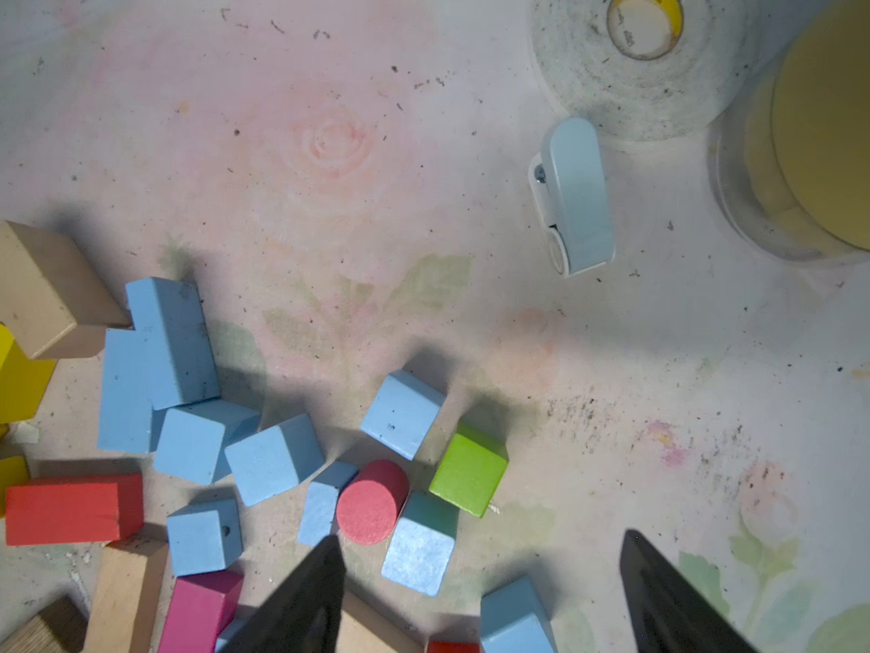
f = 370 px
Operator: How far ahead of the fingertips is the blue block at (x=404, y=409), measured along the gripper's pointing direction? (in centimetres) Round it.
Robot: 8 centimetres ahead.
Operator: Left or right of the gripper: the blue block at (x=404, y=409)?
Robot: Going by the photo, left.
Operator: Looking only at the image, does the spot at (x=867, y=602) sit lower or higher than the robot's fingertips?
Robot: The spot at (x=867, y=602) is lower in the image.
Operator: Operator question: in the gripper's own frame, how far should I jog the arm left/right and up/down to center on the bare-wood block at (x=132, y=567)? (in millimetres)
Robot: Go 184 millimetres to the left and 102 millimetres down.
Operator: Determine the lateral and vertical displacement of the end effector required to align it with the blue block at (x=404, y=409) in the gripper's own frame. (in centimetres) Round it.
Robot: The alignment correction needed for the blue block at (x=404, y=409) in the end effector's frame is 3 centimetres to the left and 2 centimetres down.
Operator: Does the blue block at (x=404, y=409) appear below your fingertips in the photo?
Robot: No.
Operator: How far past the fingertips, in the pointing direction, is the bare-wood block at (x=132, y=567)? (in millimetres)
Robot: 61 millimetres.
